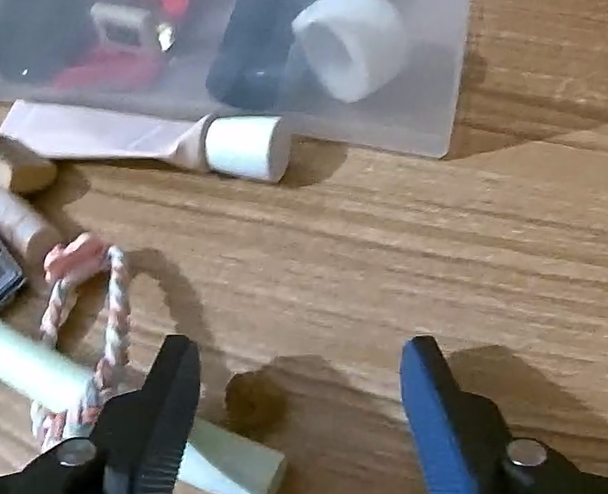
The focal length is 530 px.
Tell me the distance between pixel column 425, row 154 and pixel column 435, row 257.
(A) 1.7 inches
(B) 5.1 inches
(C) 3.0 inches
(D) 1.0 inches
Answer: A
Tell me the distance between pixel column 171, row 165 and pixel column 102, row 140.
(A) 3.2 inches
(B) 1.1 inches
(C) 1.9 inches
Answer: B
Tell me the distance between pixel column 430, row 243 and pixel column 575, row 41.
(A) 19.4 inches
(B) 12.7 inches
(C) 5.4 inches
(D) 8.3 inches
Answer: C
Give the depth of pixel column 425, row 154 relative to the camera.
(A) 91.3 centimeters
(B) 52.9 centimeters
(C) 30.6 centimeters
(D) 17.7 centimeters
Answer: D
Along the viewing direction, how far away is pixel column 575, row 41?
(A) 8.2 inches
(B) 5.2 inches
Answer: A
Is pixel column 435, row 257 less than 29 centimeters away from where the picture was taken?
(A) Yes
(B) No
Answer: A
